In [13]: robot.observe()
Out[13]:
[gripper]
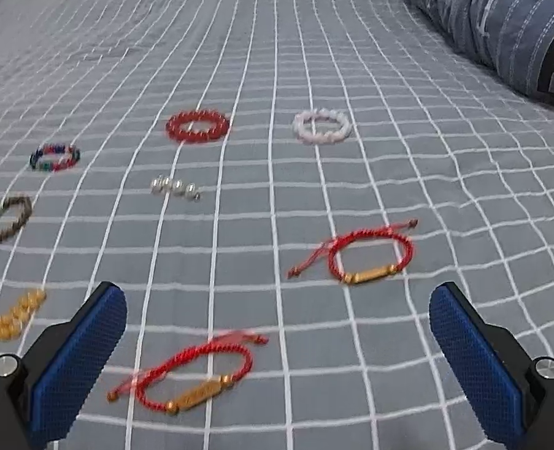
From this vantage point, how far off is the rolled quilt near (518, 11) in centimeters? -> Approximately 42.5 cm.
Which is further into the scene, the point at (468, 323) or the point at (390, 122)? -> The point at (390, 122).
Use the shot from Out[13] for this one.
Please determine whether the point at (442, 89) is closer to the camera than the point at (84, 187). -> No.
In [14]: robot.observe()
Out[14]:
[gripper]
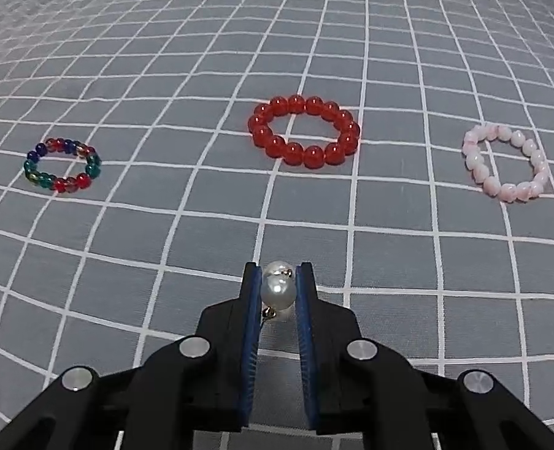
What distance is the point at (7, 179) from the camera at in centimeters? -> Approximately 24.1 cm.
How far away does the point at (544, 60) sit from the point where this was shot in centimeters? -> Approximately 31.6 cm.
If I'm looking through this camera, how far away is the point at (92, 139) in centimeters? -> Approximately 26.0 cm.
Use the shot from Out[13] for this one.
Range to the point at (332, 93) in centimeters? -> Approximately 50.0 cm.
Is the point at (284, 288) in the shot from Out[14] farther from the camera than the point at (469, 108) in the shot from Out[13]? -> No.
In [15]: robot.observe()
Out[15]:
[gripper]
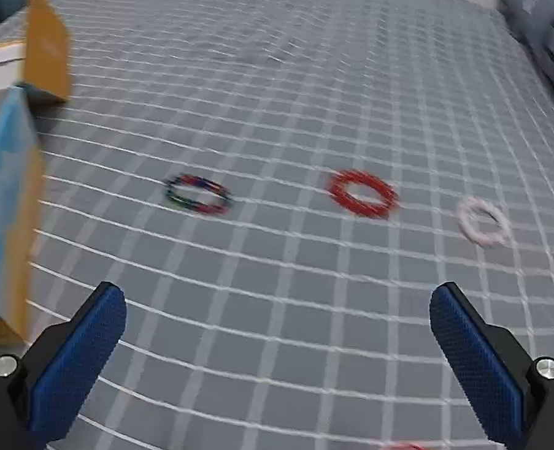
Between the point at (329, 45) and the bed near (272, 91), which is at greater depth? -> The point at (329, 45).
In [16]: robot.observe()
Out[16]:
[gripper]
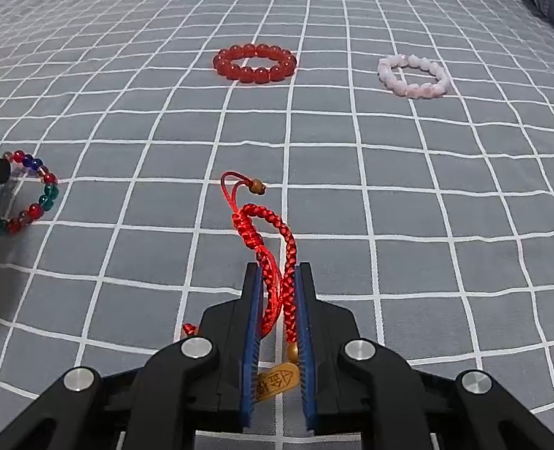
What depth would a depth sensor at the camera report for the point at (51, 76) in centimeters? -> Approximately 33.1 cm.
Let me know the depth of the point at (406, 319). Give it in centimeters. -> Approximately 18.0 cm.
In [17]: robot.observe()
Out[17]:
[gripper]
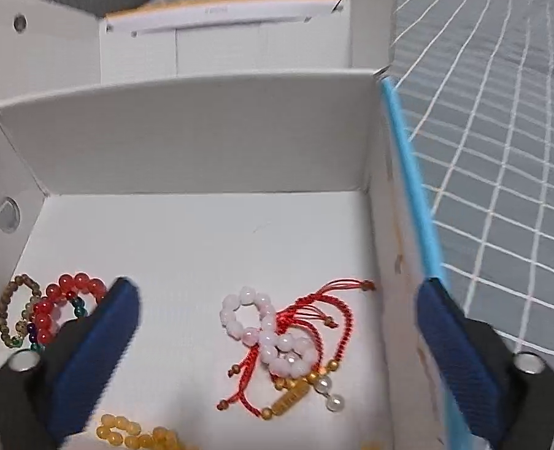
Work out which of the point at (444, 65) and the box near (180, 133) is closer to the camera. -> The box near (180, 133).
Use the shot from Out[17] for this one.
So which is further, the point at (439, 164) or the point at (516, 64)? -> The point at (516, 64).
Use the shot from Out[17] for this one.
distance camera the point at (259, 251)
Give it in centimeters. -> Approximately 29.7 cm.
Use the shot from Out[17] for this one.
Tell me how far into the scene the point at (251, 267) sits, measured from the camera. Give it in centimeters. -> Approximately 29.0 cm.
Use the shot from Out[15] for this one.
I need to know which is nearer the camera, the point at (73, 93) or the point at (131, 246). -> The point at (131, 246).
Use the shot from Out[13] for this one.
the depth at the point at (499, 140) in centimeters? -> Approximately 39.0 cm.
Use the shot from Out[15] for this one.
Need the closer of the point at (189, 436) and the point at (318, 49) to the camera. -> The point at (189, 436).
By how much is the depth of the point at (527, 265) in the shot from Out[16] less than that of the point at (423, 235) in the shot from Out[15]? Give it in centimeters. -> 18.4 cm.
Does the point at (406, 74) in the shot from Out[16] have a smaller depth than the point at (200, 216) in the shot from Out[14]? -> No.
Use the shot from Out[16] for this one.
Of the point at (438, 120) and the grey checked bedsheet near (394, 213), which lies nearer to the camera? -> The grey checked bedsheet near (394, 213).
